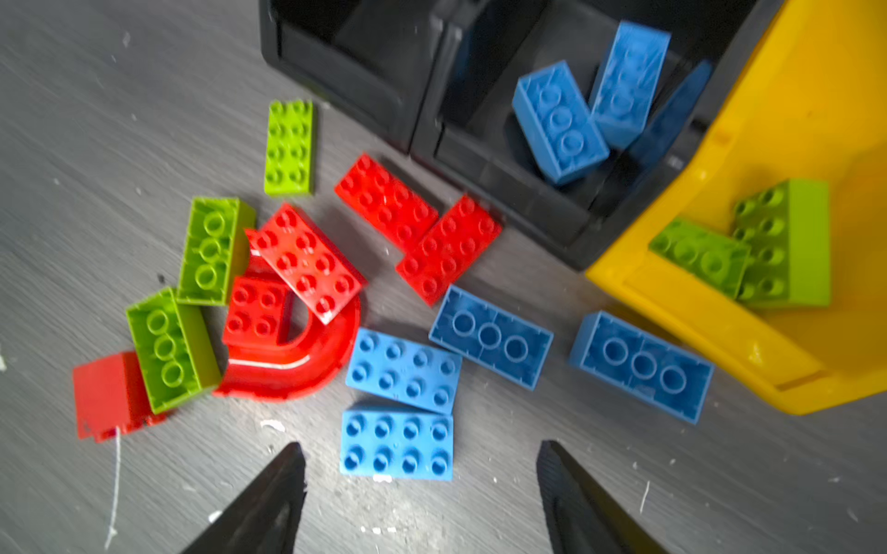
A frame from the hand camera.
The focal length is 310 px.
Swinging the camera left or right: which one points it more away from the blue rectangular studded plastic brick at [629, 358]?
Left
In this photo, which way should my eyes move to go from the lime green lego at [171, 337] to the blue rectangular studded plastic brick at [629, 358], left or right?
Right
